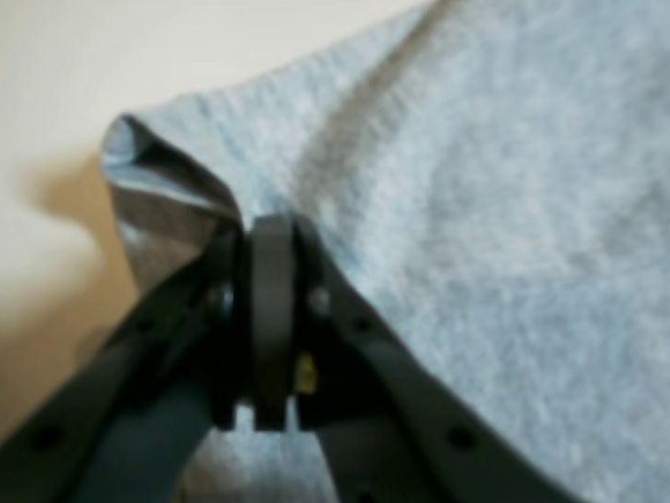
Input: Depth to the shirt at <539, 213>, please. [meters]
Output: 0.137 m
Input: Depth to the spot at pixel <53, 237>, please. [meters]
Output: 0.144 m
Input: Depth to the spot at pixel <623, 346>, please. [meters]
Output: 0.136 m
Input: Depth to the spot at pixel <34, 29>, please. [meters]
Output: 0.140 m
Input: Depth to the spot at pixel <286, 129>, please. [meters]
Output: 0.139 m
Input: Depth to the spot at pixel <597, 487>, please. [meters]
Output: 0.139 m
